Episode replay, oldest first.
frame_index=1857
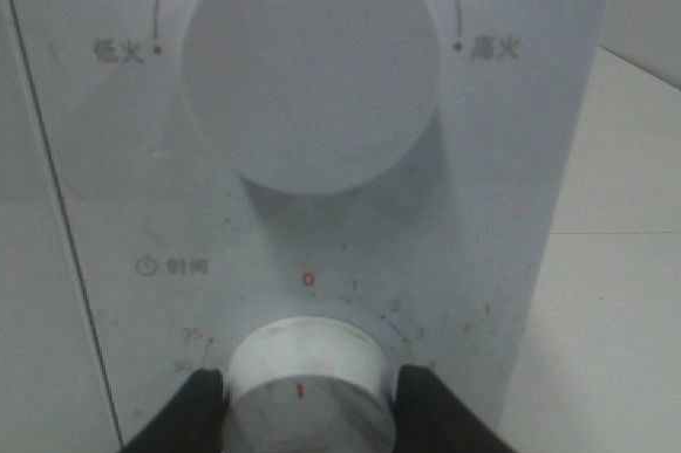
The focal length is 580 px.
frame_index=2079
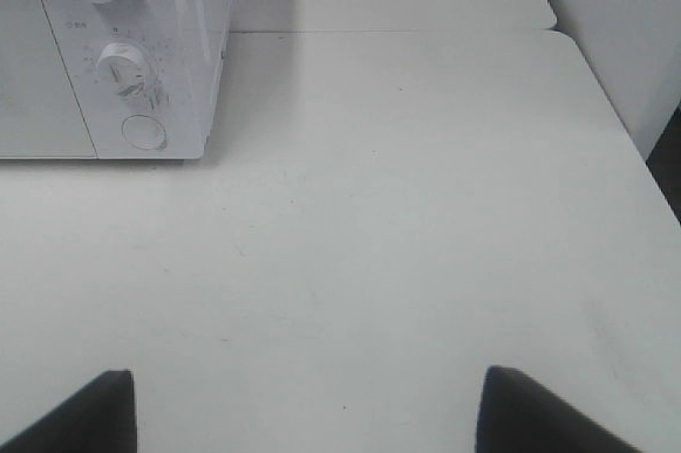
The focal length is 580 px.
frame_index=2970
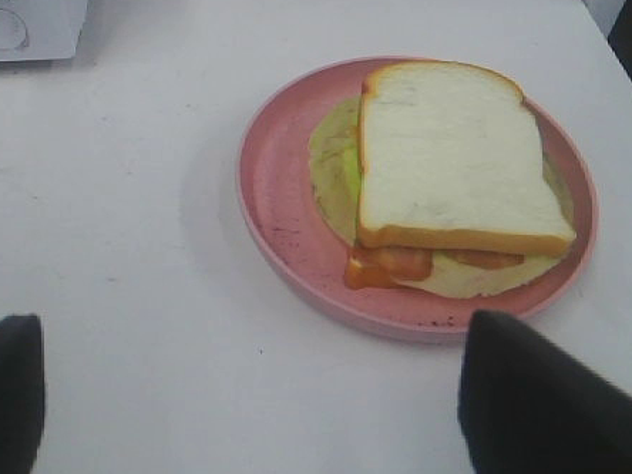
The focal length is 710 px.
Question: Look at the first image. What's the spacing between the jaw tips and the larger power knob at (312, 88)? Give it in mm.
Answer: 66 millimetres

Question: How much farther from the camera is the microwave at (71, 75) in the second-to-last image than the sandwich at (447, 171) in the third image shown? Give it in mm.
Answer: 67 millimetres

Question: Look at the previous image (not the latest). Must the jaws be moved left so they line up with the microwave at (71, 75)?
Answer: yes

